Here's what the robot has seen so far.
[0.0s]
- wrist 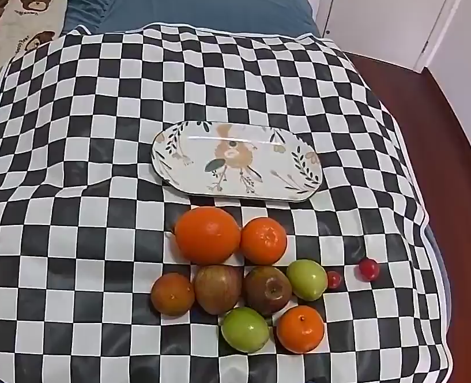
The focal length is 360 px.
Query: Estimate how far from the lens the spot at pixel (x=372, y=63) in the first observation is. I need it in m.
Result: 2.33 meters, roughly.
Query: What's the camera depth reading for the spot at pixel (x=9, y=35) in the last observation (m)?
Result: 1.17 meters.
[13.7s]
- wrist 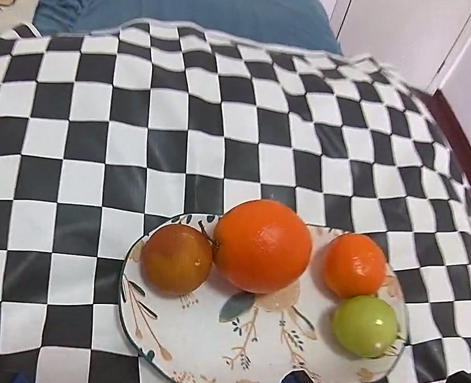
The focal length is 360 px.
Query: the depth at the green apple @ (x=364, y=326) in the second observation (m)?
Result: About 0.27 meters.
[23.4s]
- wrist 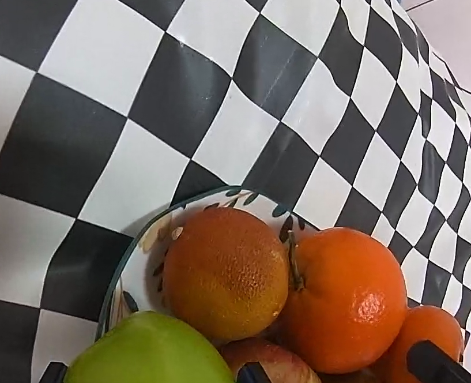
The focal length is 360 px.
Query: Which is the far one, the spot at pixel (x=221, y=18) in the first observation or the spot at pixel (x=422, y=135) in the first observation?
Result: The more distant is the spot at pixel (x=422, y=135) in the first observation.
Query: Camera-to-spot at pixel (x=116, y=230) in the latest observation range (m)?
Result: It's roughly 0.15 meters from the lens.
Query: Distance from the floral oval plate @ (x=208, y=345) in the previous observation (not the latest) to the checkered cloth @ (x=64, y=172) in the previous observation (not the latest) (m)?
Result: Estimated: 0.19 meters.
